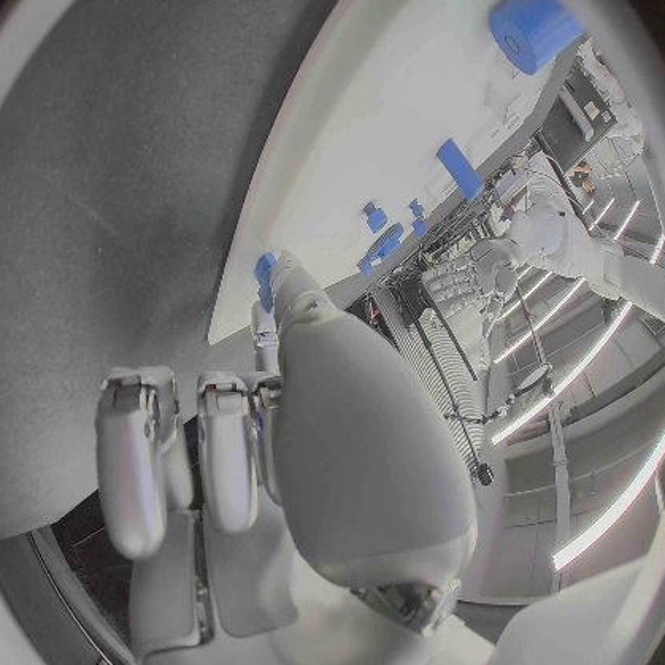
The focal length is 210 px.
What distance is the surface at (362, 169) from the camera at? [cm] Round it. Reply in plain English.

Looks like 10 centimetres.

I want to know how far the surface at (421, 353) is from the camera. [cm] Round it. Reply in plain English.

Its depth is about 128 centimetres.

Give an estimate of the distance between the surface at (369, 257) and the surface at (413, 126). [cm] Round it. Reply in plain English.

Just about 22 centimetres.

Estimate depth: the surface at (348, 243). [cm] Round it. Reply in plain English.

Maybe 22 centimetres.

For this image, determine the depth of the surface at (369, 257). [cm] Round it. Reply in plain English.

Depth: 30 centimetres.

